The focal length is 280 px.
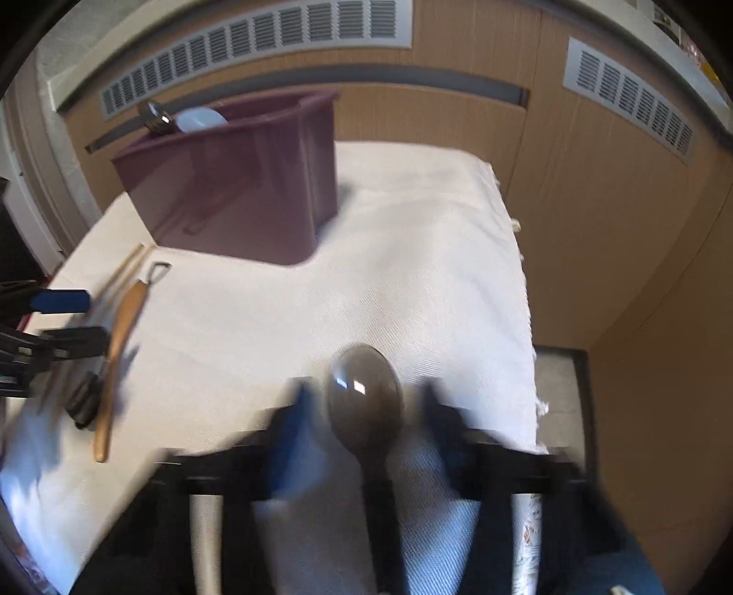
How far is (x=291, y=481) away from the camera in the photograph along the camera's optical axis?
0.347 feet

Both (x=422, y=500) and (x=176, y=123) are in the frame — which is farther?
(x=176, y=123)

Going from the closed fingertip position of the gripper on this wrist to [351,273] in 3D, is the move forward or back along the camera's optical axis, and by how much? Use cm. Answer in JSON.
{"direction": "forward", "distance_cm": 5.0}

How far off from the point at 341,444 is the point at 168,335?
13.3 centimetres

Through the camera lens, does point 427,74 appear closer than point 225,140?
No

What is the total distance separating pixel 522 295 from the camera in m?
0.17

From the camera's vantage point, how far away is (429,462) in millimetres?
106

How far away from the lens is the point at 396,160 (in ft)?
0.93

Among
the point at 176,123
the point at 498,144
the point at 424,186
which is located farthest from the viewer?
the point at 498,144

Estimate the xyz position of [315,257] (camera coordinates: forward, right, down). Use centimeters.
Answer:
(19.1, -3.4, -3.7)

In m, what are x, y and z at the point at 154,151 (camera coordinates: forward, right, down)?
(0.121, -0.136, -0.103)

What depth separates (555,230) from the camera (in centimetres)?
36.6

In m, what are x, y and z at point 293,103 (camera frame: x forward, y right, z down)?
(0.153, -0.050, -0.145)

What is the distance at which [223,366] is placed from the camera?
141 mm

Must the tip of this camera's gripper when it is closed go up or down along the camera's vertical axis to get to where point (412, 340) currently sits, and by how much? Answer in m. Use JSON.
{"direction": "up", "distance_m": 0.021}

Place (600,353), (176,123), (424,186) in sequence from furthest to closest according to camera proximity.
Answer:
(600,353) → (424,186) → (176,123)

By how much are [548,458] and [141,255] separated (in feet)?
1.06

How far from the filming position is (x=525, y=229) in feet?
1.25

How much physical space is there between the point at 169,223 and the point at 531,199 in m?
0.44

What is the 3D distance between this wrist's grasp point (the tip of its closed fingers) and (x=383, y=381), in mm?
13

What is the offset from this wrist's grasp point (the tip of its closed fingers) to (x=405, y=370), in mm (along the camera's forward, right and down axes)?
(5, 19, -7)

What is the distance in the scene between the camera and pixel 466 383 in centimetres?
12.9

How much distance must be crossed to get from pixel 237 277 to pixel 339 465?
0.462 feet

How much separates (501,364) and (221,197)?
0.19 metres

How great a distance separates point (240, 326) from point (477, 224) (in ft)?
0.61

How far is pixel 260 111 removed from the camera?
6.32 inches

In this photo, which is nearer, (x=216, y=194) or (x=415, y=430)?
(x=415, y=430)
